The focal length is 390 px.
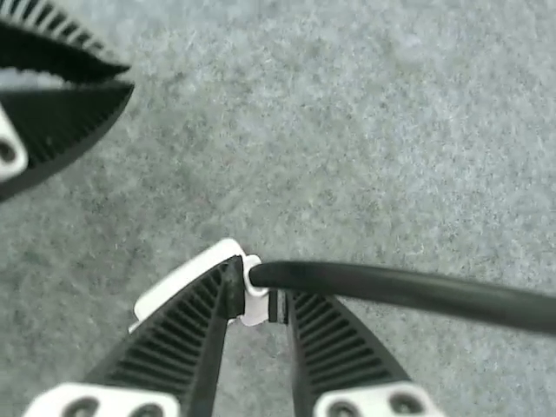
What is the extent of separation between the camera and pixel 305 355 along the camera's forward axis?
89mm

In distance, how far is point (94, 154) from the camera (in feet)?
0.56

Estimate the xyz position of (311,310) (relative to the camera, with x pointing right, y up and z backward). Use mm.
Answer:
(6, -27, -103)

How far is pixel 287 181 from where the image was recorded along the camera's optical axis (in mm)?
197

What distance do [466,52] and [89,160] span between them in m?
0.23

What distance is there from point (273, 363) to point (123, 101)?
5.20 inches

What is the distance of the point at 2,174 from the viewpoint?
0.07m

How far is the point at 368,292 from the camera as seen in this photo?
0.07 metres

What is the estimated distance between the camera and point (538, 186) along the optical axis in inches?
10.02

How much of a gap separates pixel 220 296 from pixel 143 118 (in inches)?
4.24

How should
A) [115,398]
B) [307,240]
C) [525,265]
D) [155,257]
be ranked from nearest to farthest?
[115,398], [155,257], [307,240], [525,265]

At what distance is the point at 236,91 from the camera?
7.59 inches

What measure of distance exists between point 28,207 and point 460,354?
0.23 meters

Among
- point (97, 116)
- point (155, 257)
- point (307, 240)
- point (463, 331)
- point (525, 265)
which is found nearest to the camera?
point (97, 116)

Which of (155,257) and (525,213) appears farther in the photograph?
(525,213)

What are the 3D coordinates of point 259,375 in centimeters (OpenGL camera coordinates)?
(-1.3, -7.8, -18.3)

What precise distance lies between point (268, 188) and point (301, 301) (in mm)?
95

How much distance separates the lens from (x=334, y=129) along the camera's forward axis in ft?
0.69

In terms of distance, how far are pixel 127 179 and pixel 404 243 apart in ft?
0.48

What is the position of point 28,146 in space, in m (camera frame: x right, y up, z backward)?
(-0.055, 0.013, -0.084)

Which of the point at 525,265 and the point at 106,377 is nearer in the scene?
the point at 106,377

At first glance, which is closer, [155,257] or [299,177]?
[155,257]

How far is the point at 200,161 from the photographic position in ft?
0.60
